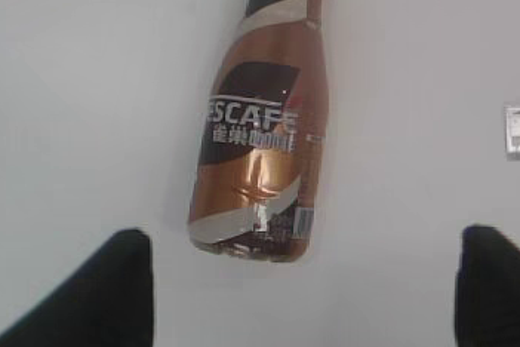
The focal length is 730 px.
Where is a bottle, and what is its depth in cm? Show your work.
Location: (265, 126)
Opposite edges: (218, 75), (326, 90)
Span in the image = √((326 - 218)² + (90 - 75)²) = 109 px
True span ≈ 5.0 cm
Depth = focal length · true span / span in the image = 730 · 5.0 / 109 = 33.5 cm
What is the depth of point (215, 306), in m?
0.366
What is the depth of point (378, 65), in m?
0.382
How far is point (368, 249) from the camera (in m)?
0.374
